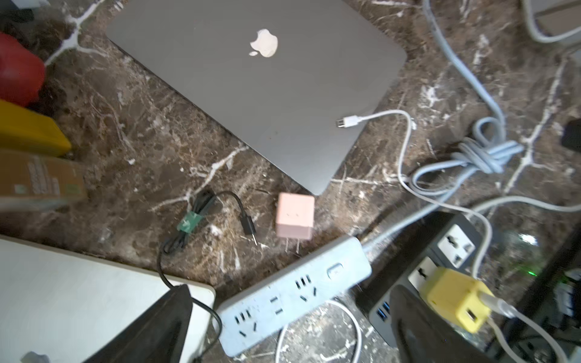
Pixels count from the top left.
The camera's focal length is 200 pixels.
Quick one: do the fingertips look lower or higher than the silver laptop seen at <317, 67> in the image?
lower
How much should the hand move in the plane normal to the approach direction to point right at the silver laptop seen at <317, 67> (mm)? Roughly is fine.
37 right / 92 up
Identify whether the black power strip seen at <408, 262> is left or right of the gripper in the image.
right
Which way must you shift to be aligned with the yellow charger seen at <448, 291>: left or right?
right
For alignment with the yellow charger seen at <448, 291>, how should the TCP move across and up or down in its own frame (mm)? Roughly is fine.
157 right / 91 down
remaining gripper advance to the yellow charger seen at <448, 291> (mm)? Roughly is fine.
68
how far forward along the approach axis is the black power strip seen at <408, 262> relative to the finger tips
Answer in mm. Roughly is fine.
105
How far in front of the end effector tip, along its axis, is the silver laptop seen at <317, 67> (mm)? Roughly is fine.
219
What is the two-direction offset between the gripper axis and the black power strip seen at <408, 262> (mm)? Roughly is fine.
138 right / 94 down
